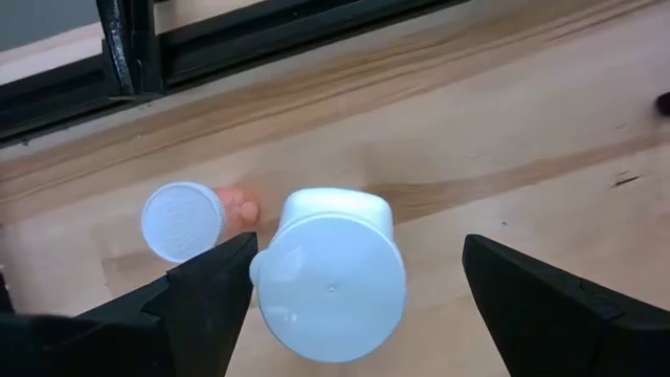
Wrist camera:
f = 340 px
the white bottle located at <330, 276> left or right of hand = Left.
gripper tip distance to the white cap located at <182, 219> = 5.9 cm.
